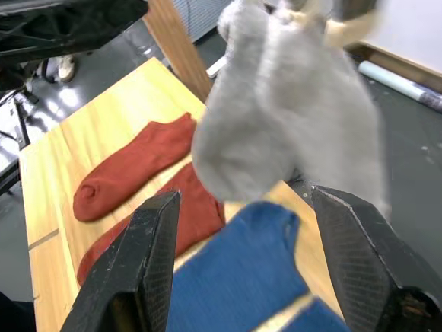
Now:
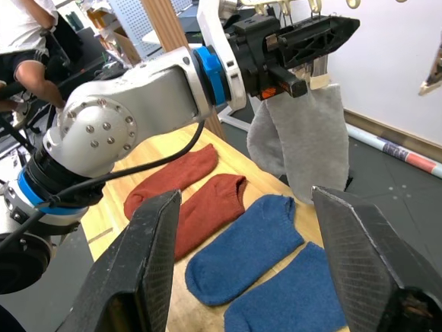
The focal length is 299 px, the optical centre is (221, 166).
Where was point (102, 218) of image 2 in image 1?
[46, 216]
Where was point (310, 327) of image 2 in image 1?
out of view
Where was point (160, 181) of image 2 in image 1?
[120, 167]
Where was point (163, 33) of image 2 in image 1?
out of view
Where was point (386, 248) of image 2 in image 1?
on the gripper
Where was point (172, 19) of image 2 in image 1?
out of view
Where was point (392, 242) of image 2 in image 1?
on the gripper
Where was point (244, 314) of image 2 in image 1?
out of view
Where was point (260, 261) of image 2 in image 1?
[239, 315]
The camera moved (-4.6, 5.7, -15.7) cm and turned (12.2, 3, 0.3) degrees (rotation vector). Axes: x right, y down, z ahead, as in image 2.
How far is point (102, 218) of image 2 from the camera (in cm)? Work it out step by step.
Same point in image 1: (46, 216)
Lens distortion: small
Corrected for the turn = (46, 216) rotated by (-12.2, -3, -0.3) degrees = (13, 289)
Disparity in x = 13 − 102 = -89 px
Pixels from centre = 13 − 221 = -208 px
Depth = (focal length × move right − pixels from centre × move ahead) / disparity = (299 × (-4.6) − (-208) × (-15.7)) / (-89) = (-1375.4 − 3265.6) / (-89) = -4641 / (-89) = 52.1 cm
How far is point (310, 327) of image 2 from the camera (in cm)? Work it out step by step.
Same point in image 1: out of view, so can't triangulate
Depth ≈ 30.2 cm
